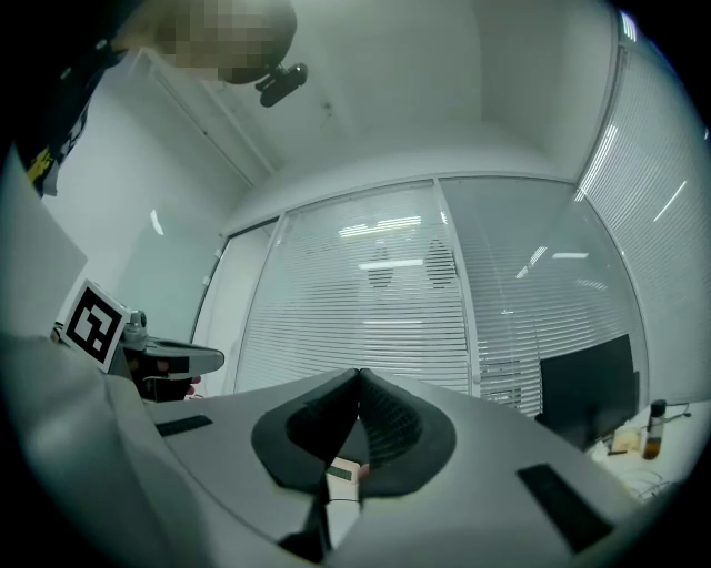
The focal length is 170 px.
Between pixel <483, 173> and pixel <318, 206>, the more distant from the lens is pixel <318, 206>.
Between pixel <222, 227> and pixel <296, 250>, the one closer to the camera is pixel <296, 250>.
The straight-line distance between pixel <296, 250> and pixel <284, 367> is 31.7 inches.
Of pixel <284, 367> and pixel <320, 264>, the camera is farther from pixel <320, 264>.
The depth of pixel <434, 291> is 29.1 inches.
